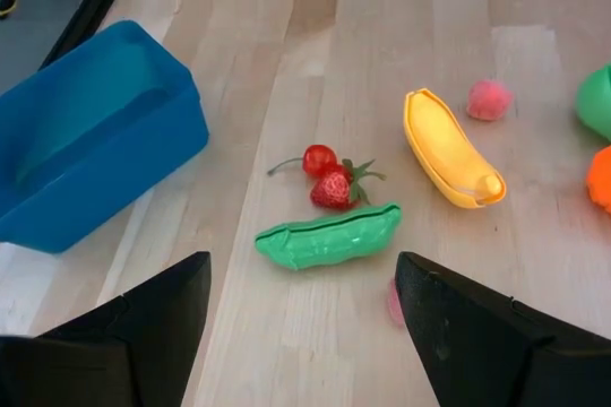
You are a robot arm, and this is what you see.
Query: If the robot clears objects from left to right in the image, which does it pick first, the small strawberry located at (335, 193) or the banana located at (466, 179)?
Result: the small strawberry
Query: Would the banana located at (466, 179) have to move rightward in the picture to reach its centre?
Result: no
